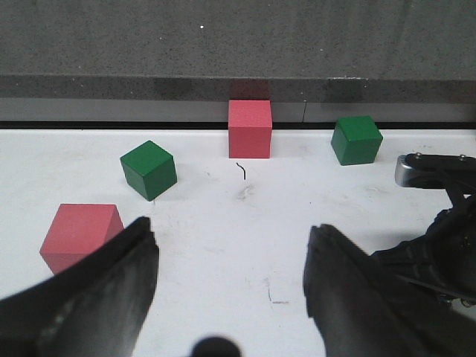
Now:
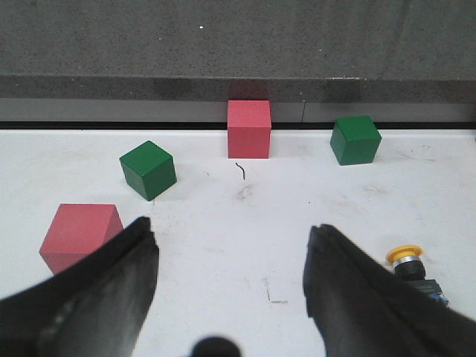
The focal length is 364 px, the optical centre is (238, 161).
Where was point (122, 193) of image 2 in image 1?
[122, 193]
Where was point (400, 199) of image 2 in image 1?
[401, 199]
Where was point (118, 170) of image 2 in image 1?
[118, 170]
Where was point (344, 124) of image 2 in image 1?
[345, 124]
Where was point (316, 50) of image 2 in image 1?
[317, 49]
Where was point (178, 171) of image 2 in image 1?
[178, 171]
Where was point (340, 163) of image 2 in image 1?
[341, 164]
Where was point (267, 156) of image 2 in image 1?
[268, 156]
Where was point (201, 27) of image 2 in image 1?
[201, 26]
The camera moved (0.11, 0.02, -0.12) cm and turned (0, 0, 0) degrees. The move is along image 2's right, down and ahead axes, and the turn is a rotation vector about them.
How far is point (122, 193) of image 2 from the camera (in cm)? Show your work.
Same point in image 1: (122, 193)
Lens distortion: small
Without the rotation = (122, 193) rotated by (0, 0, 0) degrees = (122, 193)
Shift in x = 122 - 122 = 0 px, too small to triangulate
Depth by eye ≈ 48.1 cm
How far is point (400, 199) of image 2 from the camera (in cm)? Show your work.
Same point in image 1: (401, 199)
Lens distortion: small
Without the rotation = (401, 199) rotated by (0, 0, 0) degrees = (401, 199)
Shift in x = 401 - 400 = 1 px, too small to triangulate
Depth by eye ≈ 47.8 cm
